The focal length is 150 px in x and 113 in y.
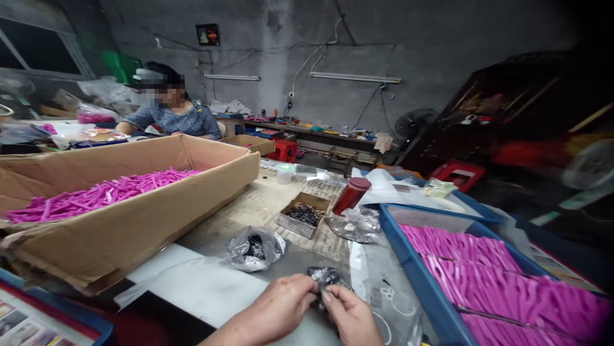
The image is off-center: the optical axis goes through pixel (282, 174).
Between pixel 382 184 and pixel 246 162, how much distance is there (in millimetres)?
593

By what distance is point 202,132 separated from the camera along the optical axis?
4.152 ft

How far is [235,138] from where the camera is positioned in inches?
60.57

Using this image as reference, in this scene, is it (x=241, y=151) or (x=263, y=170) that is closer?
(x=241, y=151)

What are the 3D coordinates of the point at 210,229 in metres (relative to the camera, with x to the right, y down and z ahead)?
(-0.209, 0.211, 0.431)

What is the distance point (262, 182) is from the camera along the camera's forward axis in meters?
0.701

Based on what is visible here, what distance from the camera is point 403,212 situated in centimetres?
50.7

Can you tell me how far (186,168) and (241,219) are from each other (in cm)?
41.9

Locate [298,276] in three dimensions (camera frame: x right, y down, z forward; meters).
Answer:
(0.025, 0.218, 0.241)

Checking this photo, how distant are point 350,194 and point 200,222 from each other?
462 millimetres

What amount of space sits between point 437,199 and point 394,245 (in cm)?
48.5

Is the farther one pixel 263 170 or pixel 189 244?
pixel 263 170

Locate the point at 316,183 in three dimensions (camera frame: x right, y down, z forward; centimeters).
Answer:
(16.4, 5.7, 73.8)

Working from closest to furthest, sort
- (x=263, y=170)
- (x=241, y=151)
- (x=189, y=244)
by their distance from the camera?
(x=189, y=244) < (x=241, y=151) < (x=263, y=170)

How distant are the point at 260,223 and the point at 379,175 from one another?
0.605m

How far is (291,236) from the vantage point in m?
0.434

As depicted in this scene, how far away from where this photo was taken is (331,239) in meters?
0.434

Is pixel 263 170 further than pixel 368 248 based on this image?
Yes

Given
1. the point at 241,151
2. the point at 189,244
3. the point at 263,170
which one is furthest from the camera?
the point at 263,170

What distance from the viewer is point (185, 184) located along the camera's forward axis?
27.3 centimetres

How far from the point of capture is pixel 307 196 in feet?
1.792

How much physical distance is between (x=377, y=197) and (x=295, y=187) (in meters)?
0.333

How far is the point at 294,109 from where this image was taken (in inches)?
112.97
